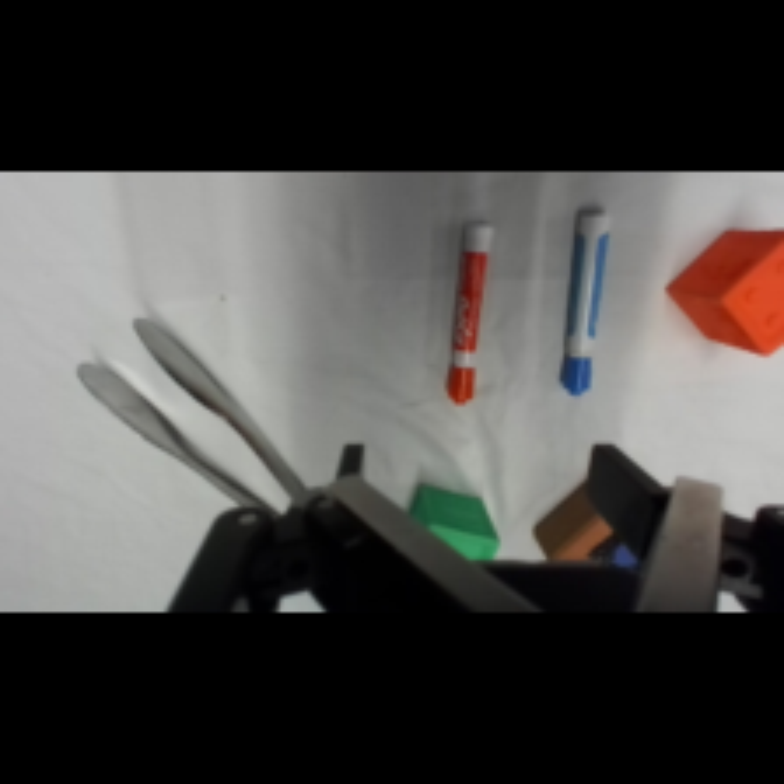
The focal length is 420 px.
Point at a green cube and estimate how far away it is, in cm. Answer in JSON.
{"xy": [456, 519], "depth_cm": 31.7}
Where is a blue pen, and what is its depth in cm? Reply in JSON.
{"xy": [582, 302], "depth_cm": 29.0}
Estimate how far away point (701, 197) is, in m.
0.285
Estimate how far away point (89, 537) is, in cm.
35.1
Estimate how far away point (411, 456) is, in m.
0.338
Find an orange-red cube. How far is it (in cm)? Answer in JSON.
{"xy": [736, 292], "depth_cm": 25.8}
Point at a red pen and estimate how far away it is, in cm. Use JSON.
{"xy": [467, 313], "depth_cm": 28.8}
